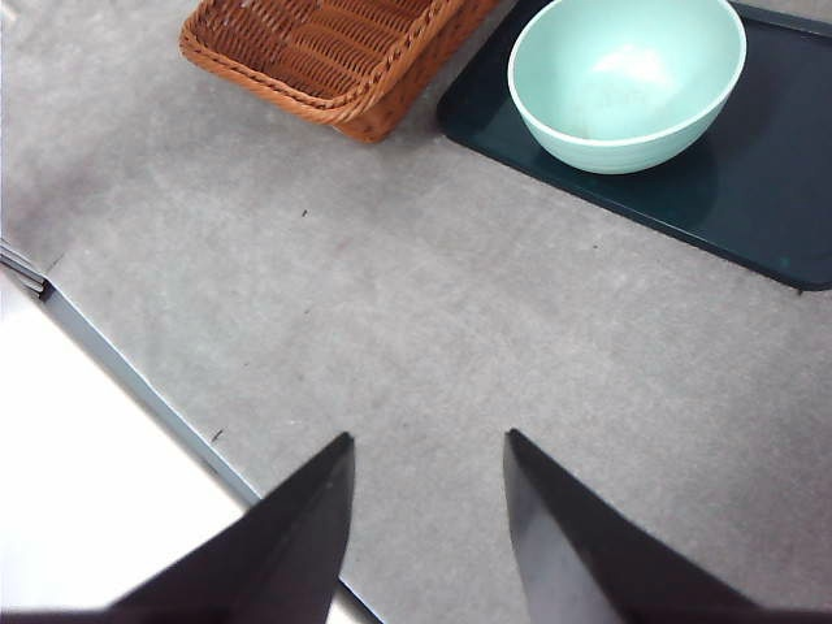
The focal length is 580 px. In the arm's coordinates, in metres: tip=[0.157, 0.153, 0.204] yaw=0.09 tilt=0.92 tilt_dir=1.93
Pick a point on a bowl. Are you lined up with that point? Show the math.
Bowl: pixel (628, 77)
Spot straight below the gripper: (551, 553)
Gap right in the picture ~ 0.075 m
Gap up in the picture ~ 0.271 m
Picture right, in the arm's axes = (cos(yaw), sin(yaw)) = (cos(0.09), sin(0.09)) = (0.996, 0.090)
Picture up, in the arm's axes = (-sin(yaw), cos(yaw)) = (-0.090, 0.996)
Move = gap right * picture right + gap up * picture up = 0.075 * (0.996, 0.090) + 0.271 * (-0.090, 0.996) = (0.050, 0.277) m
New position = tip + move = (0.157, 0.153) + (0.050, 0.277) = (0.207, 0.430) m
Distance to move = sqrt(0.050**2 + 0.277**2) = 0.281 m
Lined up (within 0.02 m)? 0.281 >= 0.02, so no
